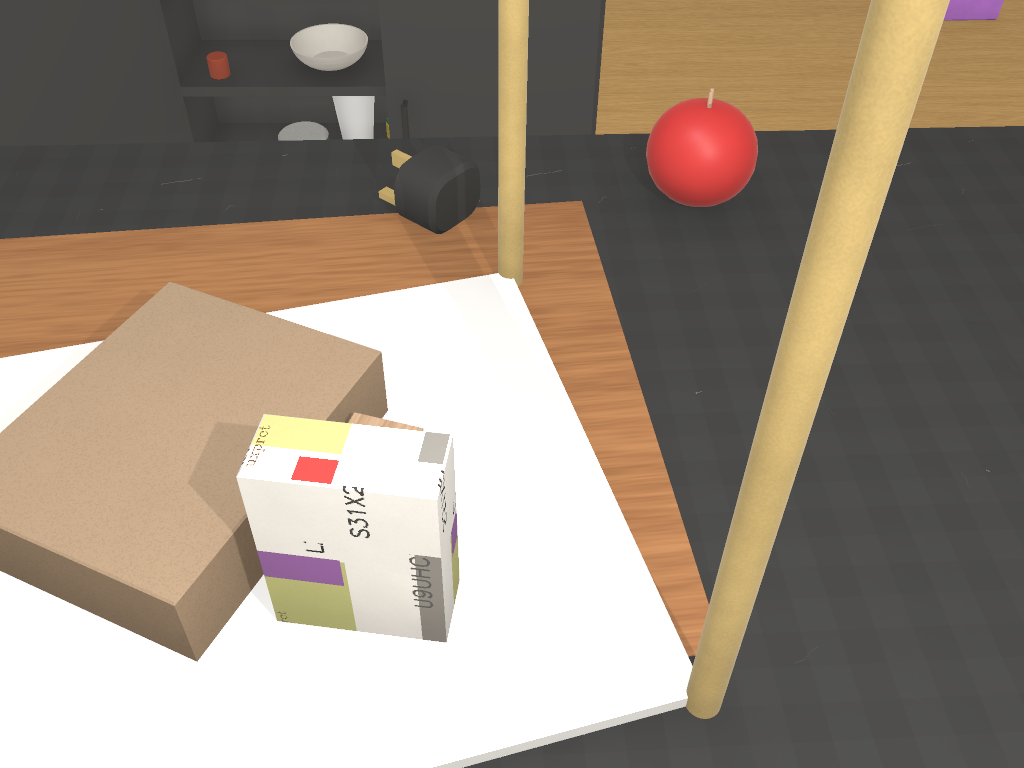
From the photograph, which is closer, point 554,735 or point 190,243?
point 554,735

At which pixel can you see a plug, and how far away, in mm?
(434, 188), 516 mm

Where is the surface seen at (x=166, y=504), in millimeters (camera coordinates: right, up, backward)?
(-122, -43, -354)

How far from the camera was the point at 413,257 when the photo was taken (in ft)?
1.729

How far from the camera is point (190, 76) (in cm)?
158.3

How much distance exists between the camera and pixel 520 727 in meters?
0.335

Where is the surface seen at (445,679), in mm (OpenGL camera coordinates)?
(-23, -103, -347)

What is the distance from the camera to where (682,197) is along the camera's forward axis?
54.4 cm

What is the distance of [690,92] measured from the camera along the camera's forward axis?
2546 mm

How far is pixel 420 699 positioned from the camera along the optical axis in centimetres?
34.1

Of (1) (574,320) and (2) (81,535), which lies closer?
(2) (81,535)

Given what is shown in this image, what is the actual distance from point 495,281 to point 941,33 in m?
2.760

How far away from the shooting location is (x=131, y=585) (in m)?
0.330

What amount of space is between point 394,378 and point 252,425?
8.7cm

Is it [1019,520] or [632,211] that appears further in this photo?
[632,211]

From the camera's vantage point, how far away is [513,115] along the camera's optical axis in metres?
0.441

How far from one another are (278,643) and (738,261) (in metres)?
0.310

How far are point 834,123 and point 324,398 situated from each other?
2317mm
